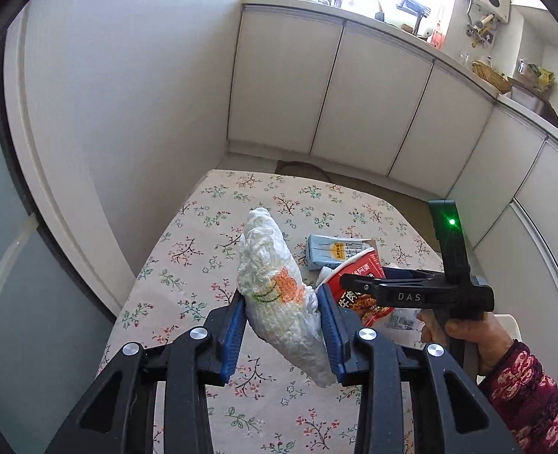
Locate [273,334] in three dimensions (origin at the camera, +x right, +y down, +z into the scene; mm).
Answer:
(-3, 51, 102)

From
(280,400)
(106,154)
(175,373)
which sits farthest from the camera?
(106,154)

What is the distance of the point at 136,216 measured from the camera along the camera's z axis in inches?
18.50

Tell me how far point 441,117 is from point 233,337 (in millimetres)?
1152

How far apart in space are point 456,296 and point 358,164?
0.97m

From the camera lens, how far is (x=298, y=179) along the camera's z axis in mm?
514

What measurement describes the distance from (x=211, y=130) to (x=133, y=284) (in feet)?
2.22

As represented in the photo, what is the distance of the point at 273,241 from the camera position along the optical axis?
118mm

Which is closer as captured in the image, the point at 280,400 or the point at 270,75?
the point at 280,400

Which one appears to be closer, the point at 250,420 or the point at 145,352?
the point at 145,352

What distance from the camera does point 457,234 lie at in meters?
0.17

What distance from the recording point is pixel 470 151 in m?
0.82

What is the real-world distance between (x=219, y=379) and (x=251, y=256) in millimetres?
63

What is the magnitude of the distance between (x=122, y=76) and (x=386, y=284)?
19.97 inches

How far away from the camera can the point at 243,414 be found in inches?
7.77

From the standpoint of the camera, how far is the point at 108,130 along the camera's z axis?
0.30 m

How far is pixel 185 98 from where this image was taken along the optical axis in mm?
542

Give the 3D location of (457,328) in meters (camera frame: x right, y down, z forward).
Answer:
(0.163, 0.092, 0.149)

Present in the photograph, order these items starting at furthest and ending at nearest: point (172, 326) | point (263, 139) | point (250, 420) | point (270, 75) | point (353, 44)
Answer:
point (263, 139) > point (270, 75) > point (353, 44) > point (172, 326) > point (250, 420)

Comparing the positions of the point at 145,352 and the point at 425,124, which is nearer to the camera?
the point at 145,352

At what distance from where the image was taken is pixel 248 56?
0.75 metres

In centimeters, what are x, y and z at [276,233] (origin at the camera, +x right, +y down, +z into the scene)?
(-0.2, 0.3, 12.2)

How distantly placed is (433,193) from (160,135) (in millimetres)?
1264
